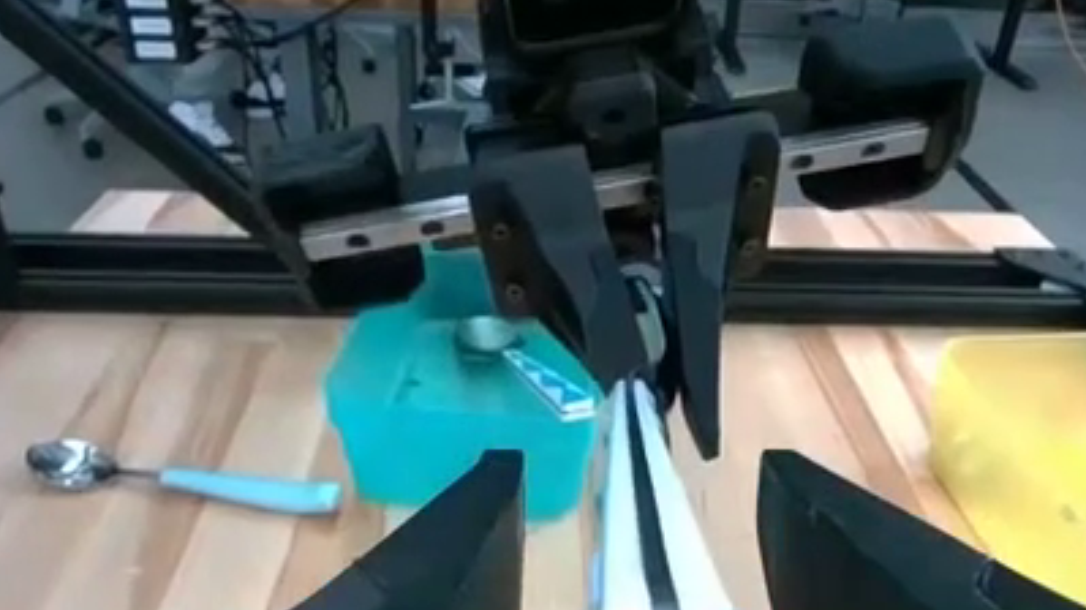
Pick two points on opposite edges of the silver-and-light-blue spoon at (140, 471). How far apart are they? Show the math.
Actual size ≈ 15.4 cm
Opposite edges: (25, 460), (341, 492)
Size in pixels = √((341 - 25)² + (492 - 460)²) = 318 px
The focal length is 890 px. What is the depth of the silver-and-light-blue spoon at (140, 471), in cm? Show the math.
Depth = focal length × actual size / size in pixels = 890 × 15.4 / 318 = 43.1 cm
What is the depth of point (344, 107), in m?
1.654
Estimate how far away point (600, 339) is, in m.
0.202
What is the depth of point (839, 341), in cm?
57.2
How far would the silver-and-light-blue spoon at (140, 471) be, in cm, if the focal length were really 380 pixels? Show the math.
Depth = focal length × actual size / size in pixels = 380 × 15.4 / 318 = 18.4 cm
